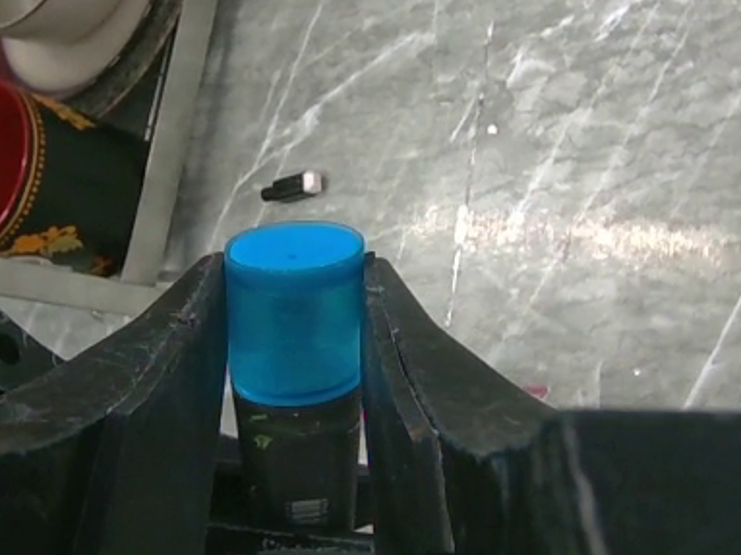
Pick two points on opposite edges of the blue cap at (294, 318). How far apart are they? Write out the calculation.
True span ≈ 3.6 cm
Opposite edges: (294, 223), (294, 405)
Span in the image = 405 − 223 = 182 px
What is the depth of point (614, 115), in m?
0.357
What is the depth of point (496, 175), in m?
0.385
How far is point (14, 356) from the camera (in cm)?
17.1
